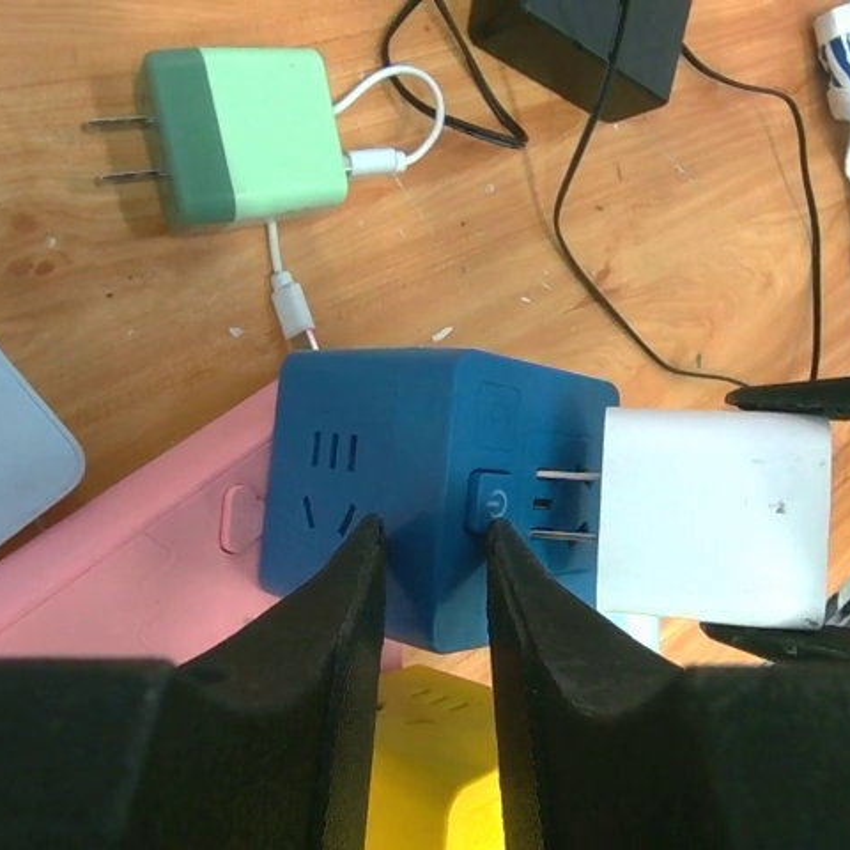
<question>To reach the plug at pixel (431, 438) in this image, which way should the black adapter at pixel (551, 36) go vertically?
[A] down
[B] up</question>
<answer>A</answer>
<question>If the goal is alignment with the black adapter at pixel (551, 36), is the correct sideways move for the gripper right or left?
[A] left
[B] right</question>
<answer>B</answer>
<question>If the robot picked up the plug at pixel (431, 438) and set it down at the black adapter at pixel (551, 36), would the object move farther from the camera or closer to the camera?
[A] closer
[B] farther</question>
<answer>B</answer>
